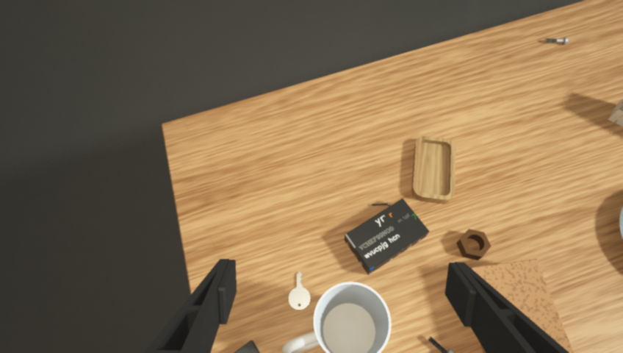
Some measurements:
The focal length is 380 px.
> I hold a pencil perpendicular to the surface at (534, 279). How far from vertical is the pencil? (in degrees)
0
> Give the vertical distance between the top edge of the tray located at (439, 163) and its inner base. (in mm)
8
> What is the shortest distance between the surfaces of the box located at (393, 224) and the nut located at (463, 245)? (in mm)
38
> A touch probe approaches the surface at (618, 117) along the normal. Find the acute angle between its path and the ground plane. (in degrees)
0
